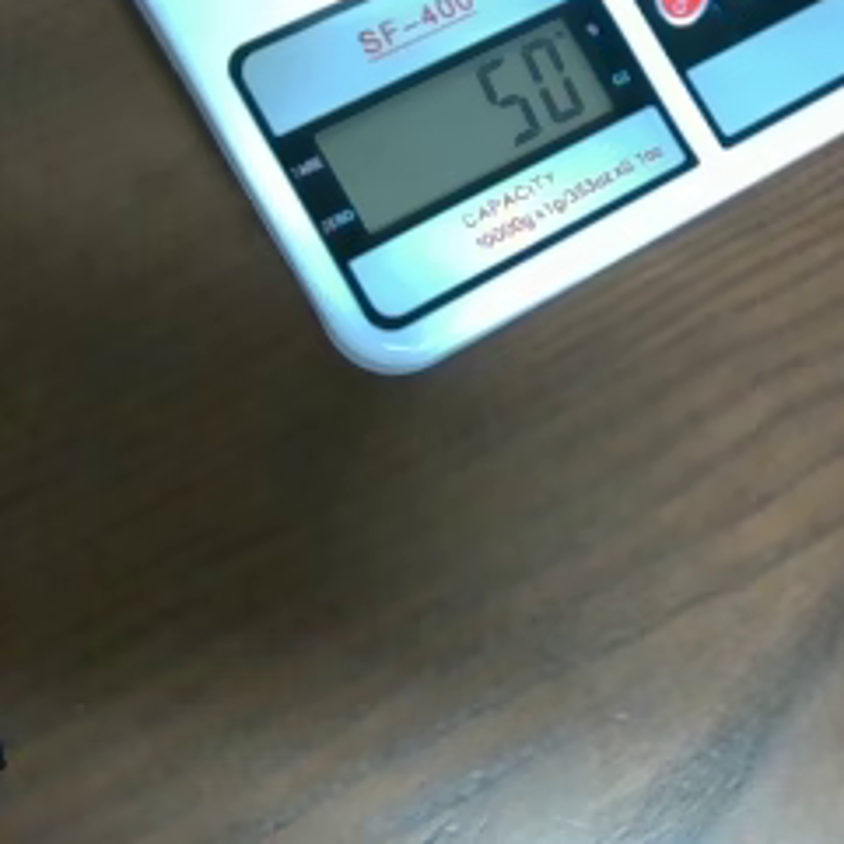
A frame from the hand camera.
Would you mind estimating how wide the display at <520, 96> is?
21 millimetres
